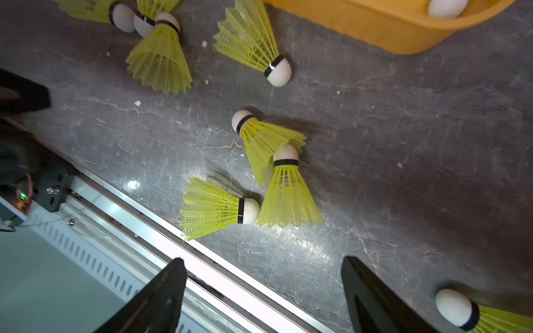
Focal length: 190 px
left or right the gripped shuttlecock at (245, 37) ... left
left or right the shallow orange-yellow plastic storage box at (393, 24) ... right
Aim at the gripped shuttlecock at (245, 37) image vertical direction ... up
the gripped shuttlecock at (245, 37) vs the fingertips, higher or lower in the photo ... higher
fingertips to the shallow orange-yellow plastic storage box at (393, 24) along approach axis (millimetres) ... 115
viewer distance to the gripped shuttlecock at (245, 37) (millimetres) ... 176
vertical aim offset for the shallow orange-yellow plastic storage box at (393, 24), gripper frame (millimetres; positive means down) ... -113
